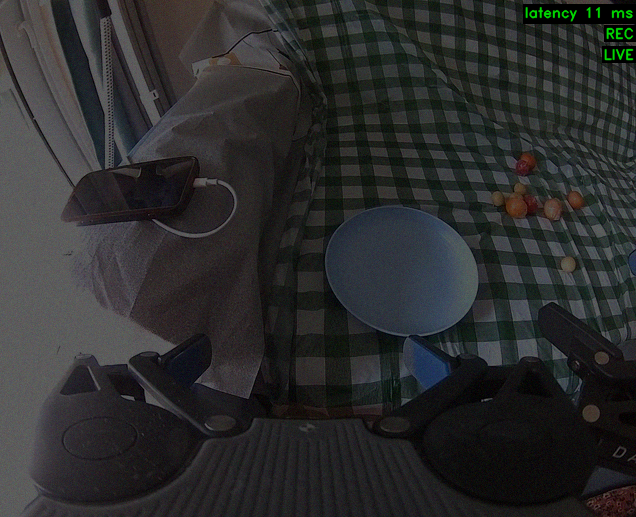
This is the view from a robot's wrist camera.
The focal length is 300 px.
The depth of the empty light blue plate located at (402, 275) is thirty-seven centimetres.
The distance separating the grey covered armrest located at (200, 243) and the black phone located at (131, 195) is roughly nine centimetres.
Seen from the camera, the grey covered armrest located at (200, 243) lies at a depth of twenty-five centimetres.
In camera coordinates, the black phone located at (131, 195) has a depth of twenty-four centimetres.
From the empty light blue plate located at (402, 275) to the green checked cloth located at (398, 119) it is forty centimetres.
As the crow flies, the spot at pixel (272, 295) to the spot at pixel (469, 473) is thirty-one centimetres.
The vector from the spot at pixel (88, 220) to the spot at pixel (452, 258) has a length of forty-four centimetres.
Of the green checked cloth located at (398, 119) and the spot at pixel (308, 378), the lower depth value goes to the spot at pixel (308, 378).
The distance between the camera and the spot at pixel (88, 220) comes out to twenty-three centimetres.
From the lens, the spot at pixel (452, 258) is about thirty-seven centimetres away.
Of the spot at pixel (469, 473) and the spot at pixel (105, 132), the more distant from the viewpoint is the spot at pixel (105, 132).
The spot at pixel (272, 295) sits thirty-four centimetres from the camera.
